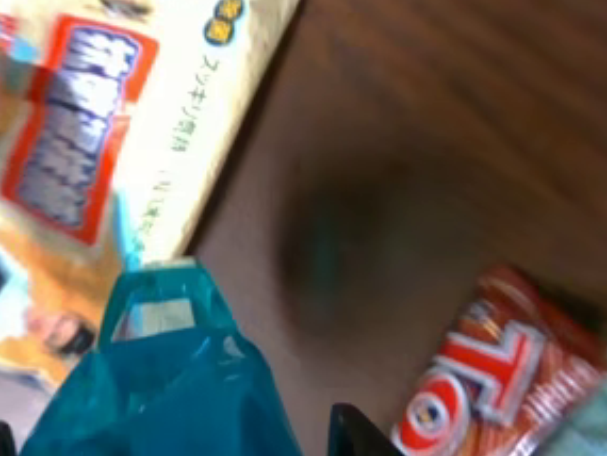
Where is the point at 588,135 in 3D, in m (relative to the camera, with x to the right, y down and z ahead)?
(0.098, -0.033, 0.267)

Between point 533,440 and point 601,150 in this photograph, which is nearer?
point 533,440

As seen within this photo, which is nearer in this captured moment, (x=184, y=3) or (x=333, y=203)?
(x=184, y=3)

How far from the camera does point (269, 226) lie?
0.884 feet

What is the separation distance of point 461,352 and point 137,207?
0.400 ft

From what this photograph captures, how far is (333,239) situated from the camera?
0.269 m

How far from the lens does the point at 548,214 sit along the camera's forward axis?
267 millimetres

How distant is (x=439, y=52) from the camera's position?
0.879 feet

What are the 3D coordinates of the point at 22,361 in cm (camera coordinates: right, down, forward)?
(-9.9, 4.8, 23.2)

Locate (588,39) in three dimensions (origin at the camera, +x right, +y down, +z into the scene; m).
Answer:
(0.098, -0.066, 0.267)

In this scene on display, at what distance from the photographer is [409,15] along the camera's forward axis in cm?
26.8

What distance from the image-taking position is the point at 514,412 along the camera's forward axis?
0.237 meters

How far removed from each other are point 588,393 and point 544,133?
9.0cm

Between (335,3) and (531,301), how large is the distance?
0.128 meters

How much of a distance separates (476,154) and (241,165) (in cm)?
8.5

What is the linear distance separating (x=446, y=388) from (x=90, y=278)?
0.125m

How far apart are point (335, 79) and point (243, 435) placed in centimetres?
19.7

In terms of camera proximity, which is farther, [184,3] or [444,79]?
[444,79]

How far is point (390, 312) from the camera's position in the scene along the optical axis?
0.269 metres

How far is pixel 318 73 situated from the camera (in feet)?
0.882

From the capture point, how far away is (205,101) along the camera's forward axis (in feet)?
0.793
